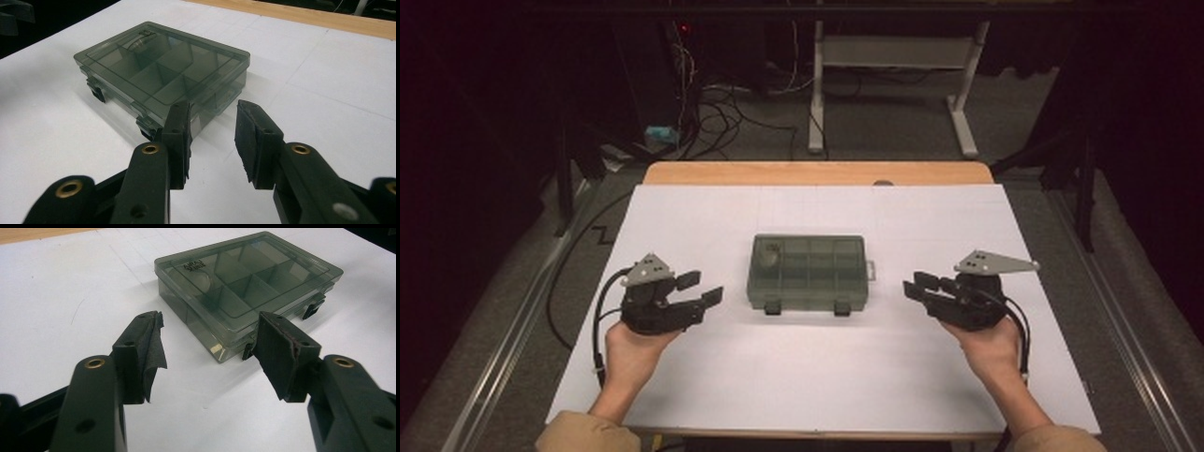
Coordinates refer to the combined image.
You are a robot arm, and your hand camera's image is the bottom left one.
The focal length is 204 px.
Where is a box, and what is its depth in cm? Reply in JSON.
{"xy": [247, 284], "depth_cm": 23.8}
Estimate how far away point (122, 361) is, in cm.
7.8
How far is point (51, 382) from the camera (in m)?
0.176
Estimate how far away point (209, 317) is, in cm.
19.1
